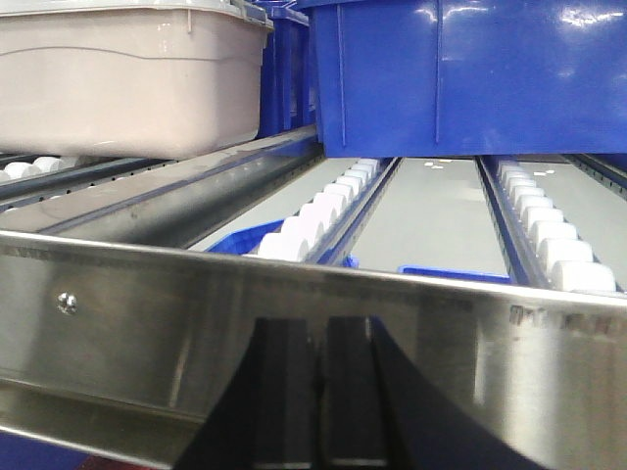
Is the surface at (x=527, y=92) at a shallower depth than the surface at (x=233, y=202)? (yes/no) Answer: No.
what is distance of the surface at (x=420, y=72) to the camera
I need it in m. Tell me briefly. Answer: 0.496 metres.
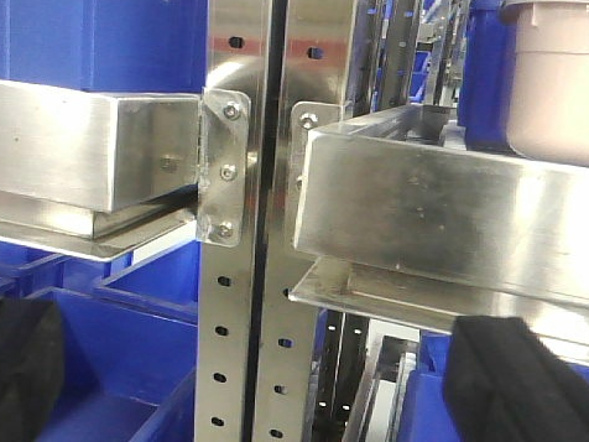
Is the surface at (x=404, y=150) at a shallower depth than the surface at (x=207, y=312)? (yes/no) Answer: Yes.
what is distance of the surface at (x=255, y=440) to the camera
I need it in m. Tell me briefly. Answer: 0.560 metres.
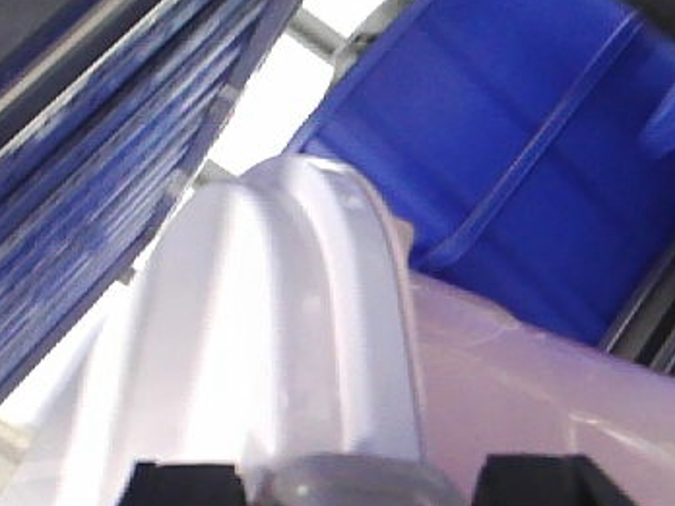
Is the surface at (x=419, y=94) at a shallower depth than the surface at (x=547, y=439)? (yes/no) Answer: No.
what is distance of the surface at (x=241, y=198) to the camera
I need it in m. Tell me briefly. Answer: 0.163 metres.
